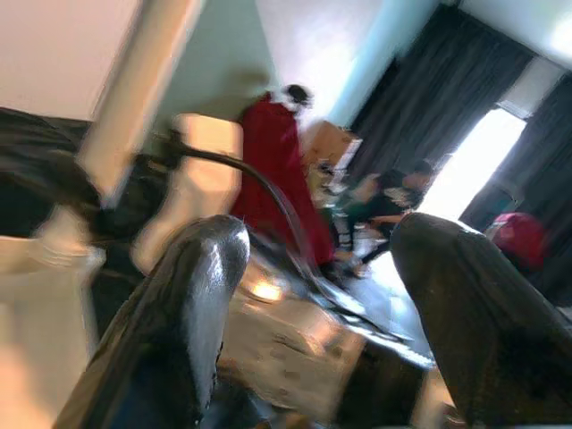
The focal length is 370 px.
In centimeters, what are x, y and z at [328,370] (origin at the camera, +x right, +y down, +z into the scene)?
(1.9, 7.6, 17.7)

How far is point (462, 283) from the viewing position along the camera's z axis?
2.91 inches

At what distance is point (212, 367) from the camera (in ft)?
0.256

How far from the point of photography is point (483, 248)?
6.8cm

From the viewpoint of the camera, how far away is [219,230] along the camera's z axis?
0.086 m

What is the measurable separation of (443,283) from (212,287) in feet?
0.167

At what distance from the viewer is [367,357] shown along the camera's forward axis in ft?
0.600

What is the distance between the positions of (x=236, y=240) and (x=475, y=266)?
0.055 meters

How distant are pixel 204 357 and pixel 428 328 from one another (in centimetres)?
5.2

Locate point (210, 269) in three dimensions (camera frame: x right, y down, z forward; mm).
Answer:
(-16, 11, 73)

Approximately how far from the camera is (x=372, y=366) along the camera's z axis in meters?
0.182

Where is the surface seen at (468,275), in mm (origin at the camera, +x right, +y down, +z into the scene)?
(35, 12, 71)

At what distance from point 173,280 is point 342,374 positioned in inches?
5.45

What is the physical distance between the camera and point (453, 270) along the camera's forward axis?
0.252 feet

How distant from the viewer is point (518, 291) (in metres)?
0.064

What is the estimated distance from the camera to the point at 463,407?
0.072 meters

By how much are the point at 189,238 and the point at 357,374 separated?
13.9cm
